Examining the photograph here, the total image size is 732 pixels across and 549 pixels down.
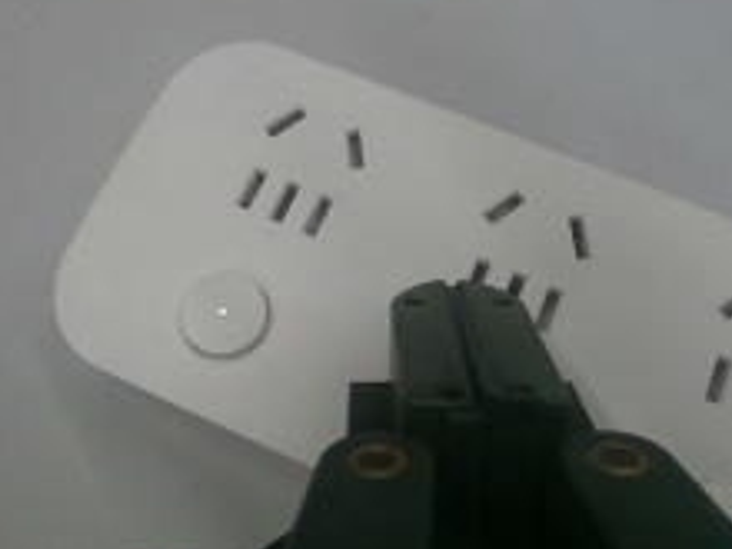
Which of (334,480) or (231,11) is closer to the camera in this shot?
(334,480)

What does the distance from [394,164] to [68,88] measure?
8.9cm

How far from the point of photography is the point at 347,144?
13.1 cm

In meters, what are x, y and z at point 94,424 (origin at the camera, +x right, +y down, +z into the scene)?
(-0.055, 0.030, 0.146)

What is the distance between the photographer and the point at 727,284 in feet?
0.40

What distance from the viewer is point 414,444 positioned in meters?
0.07

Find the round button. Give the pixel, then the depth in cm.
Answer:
(221, 311), 12.0 cm

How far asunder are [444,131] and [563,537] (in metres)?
0.08

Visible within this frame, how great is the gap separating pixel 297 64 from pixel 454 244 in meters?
0.05

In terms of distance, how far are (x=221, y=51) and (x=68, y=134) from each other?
0.169ft

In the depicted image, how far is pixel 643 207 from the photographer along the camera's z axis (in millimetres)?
126

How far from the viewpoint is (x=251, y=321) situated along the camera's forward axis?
11.9 centimetres

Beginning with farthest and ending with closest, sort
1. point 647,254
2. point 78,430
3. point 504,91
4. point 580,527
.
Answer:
point 504,91 > point 78,430 > point 647,254 > point 580,527

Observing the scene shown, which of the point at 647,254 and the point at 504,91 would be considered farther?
the point at 504,91

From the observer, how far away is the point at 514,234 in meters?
0.12

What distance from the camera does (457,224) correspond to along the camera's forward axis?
4.94 inches

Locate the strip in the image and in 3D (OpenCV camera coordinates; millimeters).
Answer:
(600, 267), at (40, -1, 122)

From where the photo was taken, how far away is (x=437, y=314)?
90 millimetres

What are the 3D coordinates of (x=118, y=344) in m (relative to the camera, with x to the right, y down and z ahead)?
(-0.041, 0.012, 0.119)
